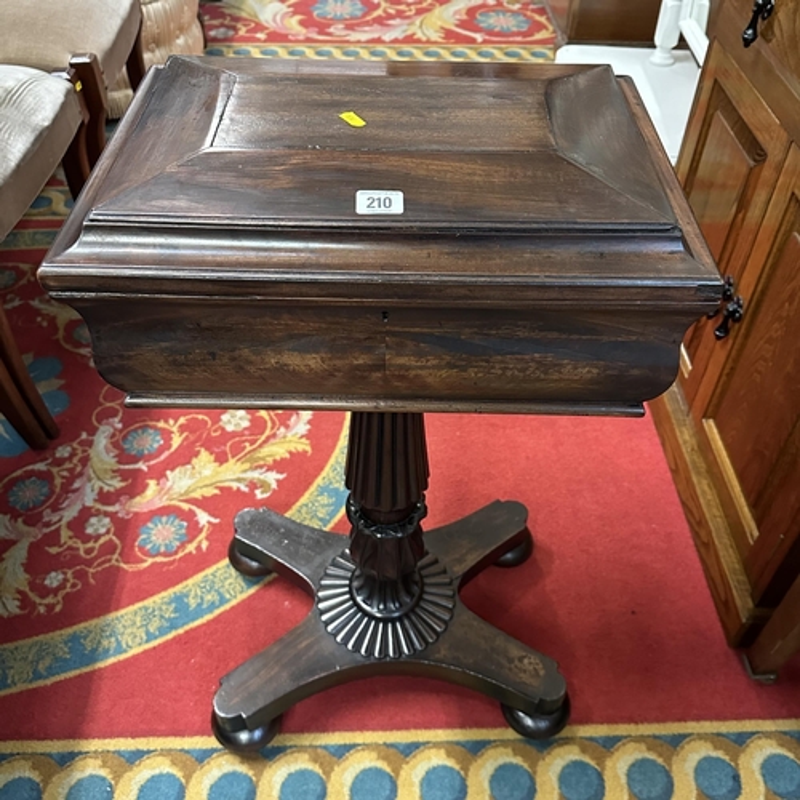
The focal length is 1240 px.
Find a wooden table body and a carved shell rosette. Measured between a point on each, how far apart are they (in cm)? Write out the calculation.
Wooden table body: pixel (386, 312), depth ≈ 98.5 cm
Carved shell rosette: pixel (381, 628), depth ≈ 138.1 cm
Difference across the image ≈ 32.5 cm
Depth difference = 138.1 − 98.5 = 39.6 cm
Straight-line distance = √(difference across the image² + depth difference²) = √(32.5² + 39.6²) = 51.2 cm
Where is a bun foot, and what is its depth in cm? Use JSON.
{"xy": [245, 736], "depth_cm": 134.1}
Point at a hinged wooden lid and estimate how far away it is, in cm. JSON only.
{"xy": [391, 149], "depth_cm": 102.3}
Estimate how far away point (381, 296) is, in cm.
96.2
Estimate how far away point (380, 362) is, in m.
1.012
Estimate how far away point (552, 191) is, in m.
0.995
